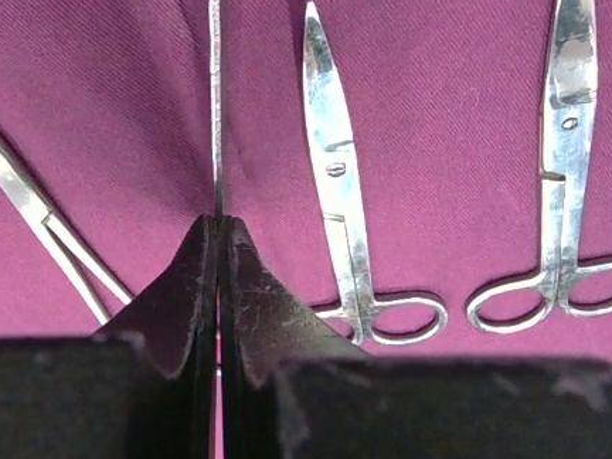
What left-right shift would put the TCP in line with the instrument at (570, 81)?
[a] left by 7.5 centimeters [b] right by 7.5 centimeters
b

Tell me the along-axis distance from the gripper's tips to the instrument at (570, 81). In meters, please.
0.013 meters

